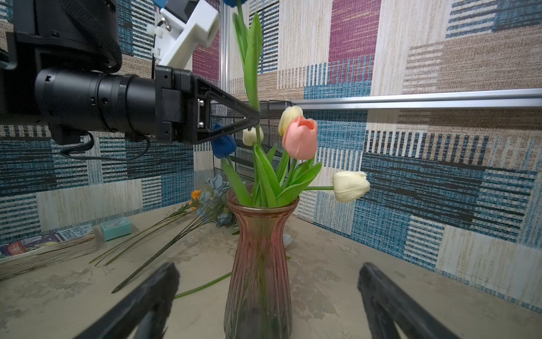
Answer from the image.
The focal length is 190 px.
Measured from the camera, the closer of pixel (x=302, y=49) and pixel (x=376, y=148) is pixel (x=376, y=148).
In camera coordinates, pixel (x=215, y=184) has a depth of 605 millimeters.
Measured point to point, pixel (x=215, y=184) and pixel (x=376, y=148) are 493 millimeters apart.
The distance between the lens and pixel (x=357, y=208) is 604 millimeters.
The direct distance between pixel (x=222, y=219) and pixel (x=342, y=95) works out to 518 millimeters.
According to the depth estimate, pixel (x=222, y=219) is 593 millimeters from the camera.
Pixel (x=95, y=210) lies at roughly 635 millimeters from the camera.
